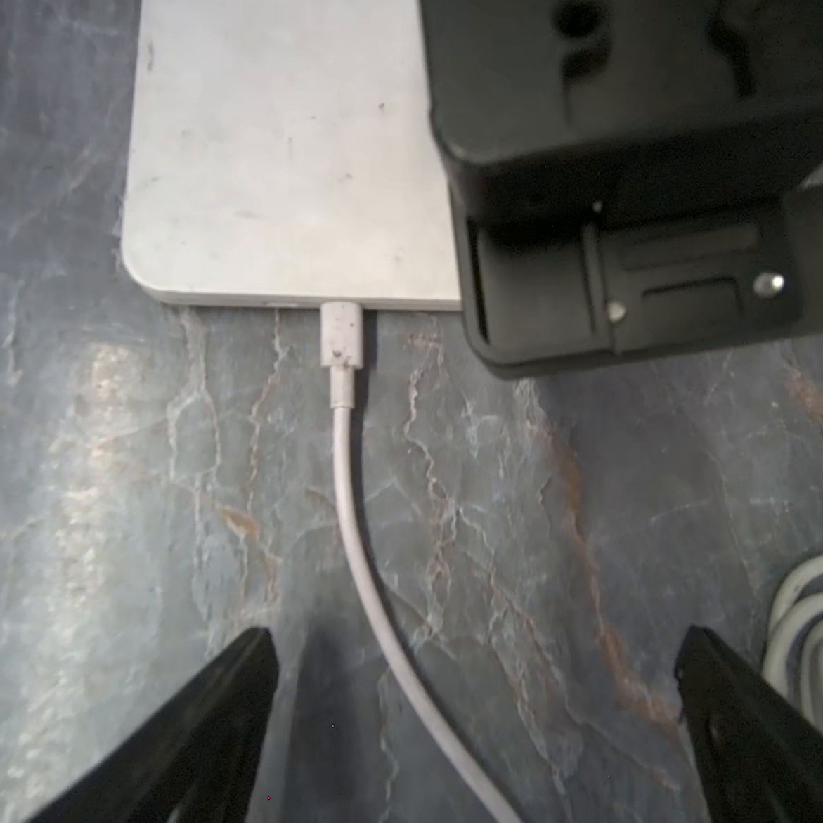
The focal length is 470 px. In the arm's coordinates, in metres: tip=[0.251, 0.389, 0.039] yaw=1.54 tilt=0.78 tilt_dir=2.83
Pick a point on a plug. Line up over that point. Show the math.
Plug: at (343, 337)
Going straight down, the gripper lands at: (443, 637)
Error right in the picture ≈ -0.030 m
Error up in the picture ≈ 0.069 m
Picture right, in the arm's axes = (cos(yaw), sin(yaw)) = (cos(1.54), sin(1.54)) = (0.031, 1.000)
Picture up, in the arm's axes = (-sin(yaw), cos(yaw)) = (-1.000, 0.031)
Move = error right * picture right + error up * picture up = -0.030 * (0.031, 1.000) + 0.069 * (-1.000, 0.031) = (-0.070, -0.028) m
New position = tip + move = (0.251, 0.389) + (-0.070, -0.028) = (0.181, 0.361) m
Length of the move = sqrt((-0.070)^2 + (-0.028)^2) = 0.075 m
Lined up before moving (within 0.02 m)? 0.075 >= 0.02, so no
